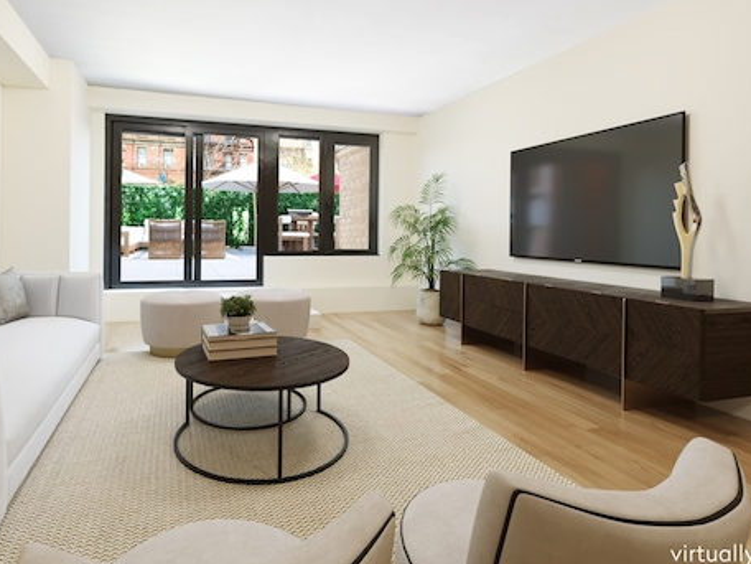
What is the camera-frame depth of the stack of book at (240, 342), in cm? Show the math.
Edges: (200, 343), (277, 336)
Physical size across the line of sight ≈ 39.4 cm
Size in pixels = √((277 - 200)² + (343 - 336)²) = 77 px
Focal length ≈ 470 px
Depth = focal length · physical size / size in pixels = 470 · 39.4 / 77 = 240.5 cm
